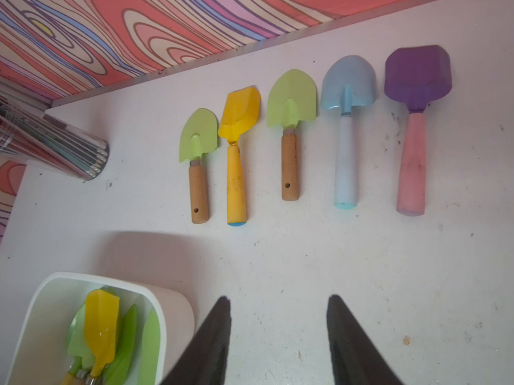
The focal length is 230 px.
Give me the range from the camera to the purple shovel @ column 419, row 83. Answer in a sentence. The camera sees the purple shovel @ column 419, row 83 at a depth of 10.4 in.
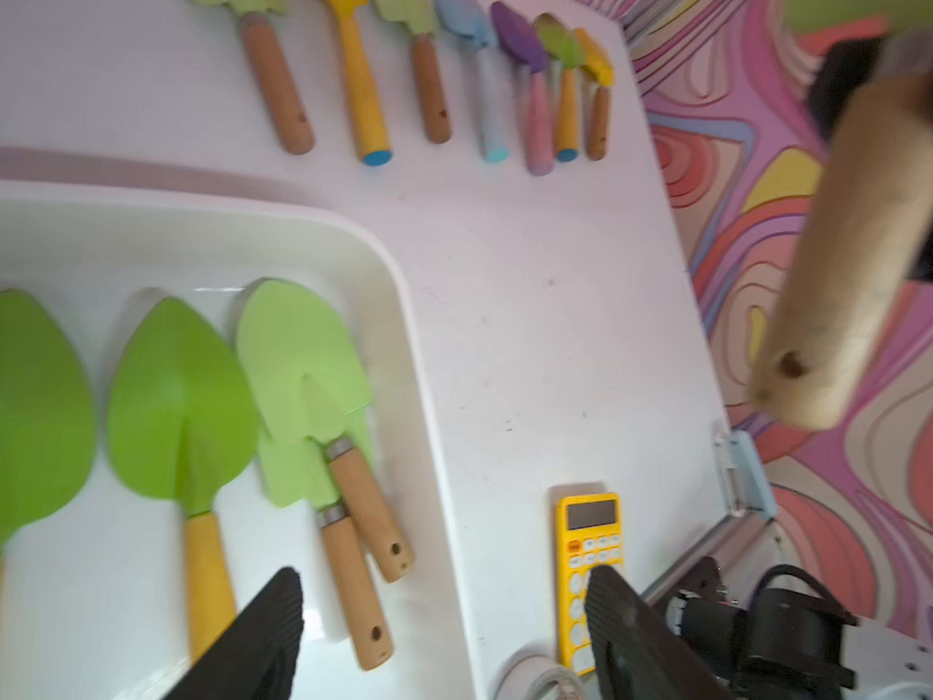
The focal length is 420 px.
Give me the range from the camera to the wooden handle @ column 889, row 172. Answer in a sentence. The camera sees the wooden handle @ column 889, row 172 at a depth of 3.9 in.
